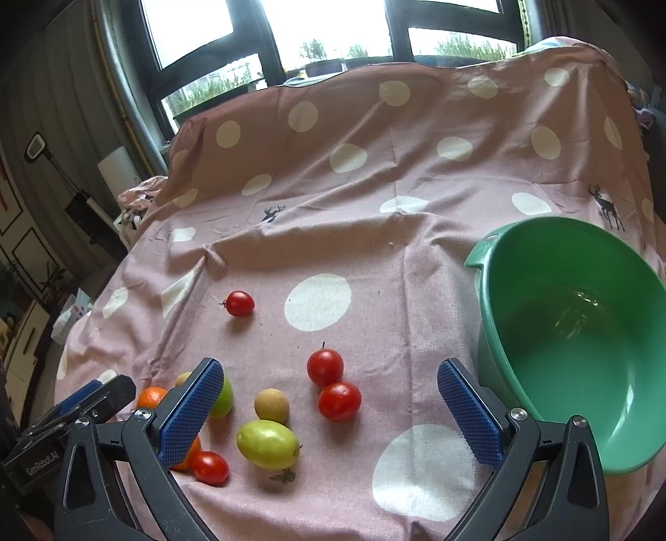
Q: Edge to edge, how wide is the lone tomato? [centimetres] Just the number.
A: 3.2
Q: Between the lone tomato and the yellow-green fruit, which is at greater depth?
A: lone tomato
Q: Tell me how far into the scene the green bowl sits, measured from the camera. [centimetres] Just the number.
A: 14.4
